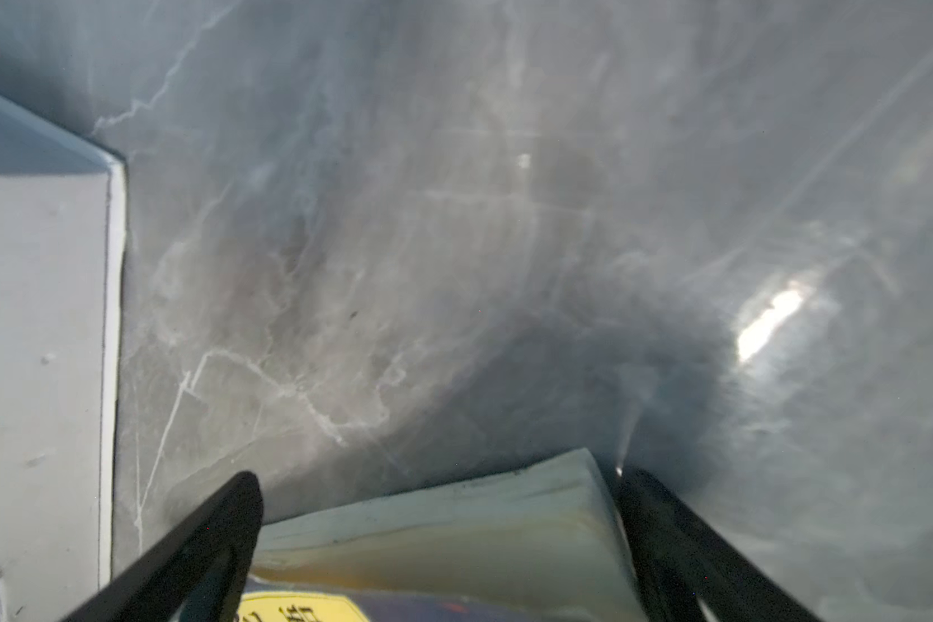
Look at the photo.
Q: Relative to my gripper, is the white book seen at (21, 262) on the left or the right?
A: left
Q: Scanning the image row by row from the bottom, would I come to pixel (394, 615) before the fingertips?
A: yes
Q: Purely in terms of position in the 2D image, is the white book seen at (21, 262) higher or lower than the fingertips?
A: higher
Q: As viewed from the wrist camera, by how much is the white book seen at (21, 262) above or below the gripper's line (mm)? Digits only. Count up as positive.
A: 41
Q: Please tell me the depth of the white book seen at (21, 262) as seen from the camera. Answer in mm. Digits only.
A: 112
